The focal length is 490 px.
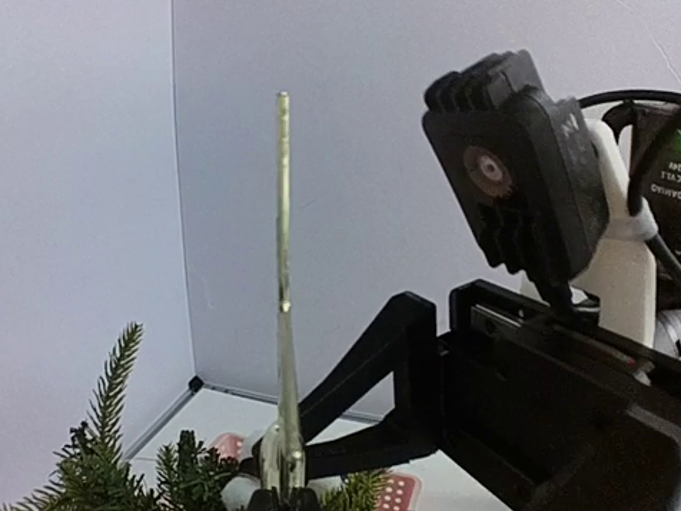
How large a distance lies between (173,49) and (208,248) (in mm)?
362

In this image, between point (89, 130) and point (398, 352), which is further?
point (89, 130)

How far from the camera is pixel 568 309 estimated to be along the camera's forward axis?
144 mm

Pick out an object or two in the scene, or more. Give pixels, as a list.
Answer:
- star (285, 324)

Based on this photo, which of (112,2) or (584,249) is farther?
(112,2)

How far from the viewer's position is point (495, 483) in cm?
15.2

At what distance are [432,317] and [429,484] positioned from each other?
2.048 feet

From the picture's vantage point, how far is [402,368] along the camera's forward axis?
166 millimetres

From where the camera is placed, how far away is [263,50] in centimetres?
72.1

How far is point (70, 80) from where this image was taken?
540 mm

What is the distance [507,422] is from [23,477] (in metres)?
0.635

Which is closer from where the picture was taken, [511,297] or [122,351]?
[511,297]

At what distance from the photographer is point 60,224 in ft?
1.844

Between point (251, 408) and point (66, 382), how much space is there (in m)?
0.368

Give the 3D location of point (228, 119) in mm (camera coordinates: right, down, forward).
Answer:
(-183, -226, 772)

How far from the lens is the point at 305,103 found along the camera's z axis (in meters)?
0.736

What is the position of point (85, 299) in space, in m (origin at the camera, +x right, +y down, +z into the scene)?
(-0.359, 0.063, 0.621)

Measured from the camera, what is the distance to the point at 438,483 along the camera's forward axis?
687 mm
